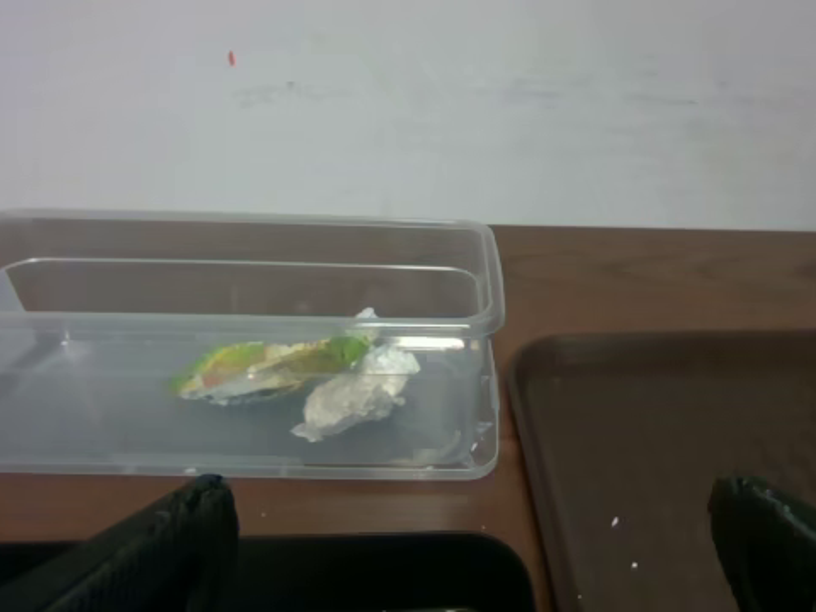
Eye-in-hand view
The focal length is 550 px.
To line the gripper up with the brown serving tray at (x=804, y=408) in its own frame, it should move 22.2 centimeters to the right and 14.9 centimeters down.
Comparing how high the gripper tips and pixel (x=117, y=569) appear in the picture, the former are higher.
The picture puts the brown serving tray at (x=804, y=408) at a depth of 36.5 centimeters.
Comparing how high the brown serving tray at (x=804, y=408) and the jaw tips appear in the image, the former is higher.
